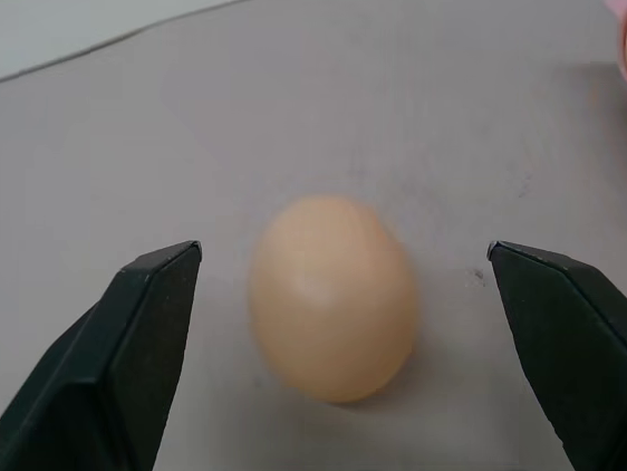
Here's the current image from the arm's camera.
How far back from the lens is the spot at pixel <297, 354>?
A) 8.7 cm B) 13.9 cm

A)

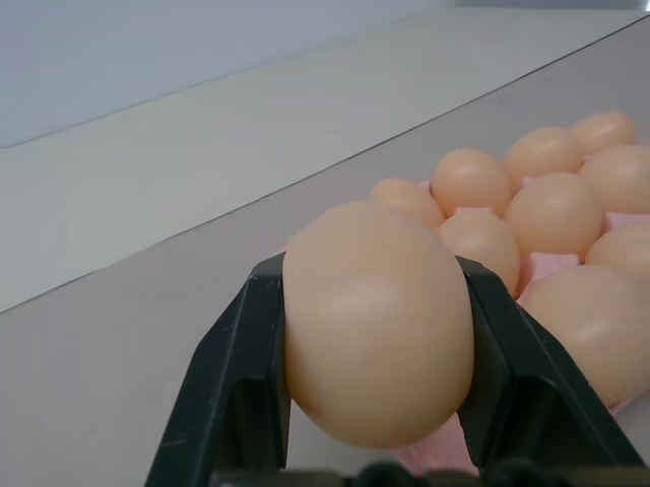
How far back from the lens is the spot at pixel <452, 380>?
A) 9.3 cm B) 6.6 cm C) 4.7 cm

B)

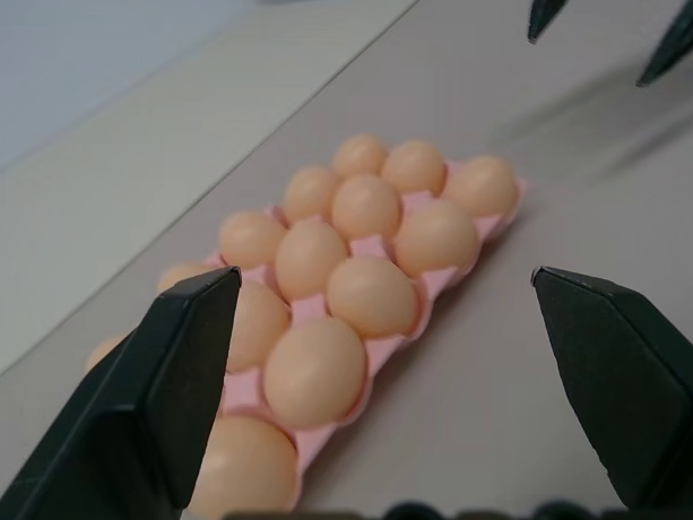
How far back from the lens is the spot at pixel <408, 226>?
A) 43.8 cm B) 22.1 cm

B)

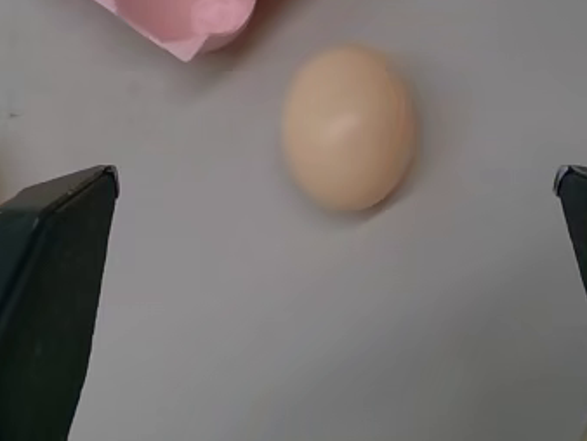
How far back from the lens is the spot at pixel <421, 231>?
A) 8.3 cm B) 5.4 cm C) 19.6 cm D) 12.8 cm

C)

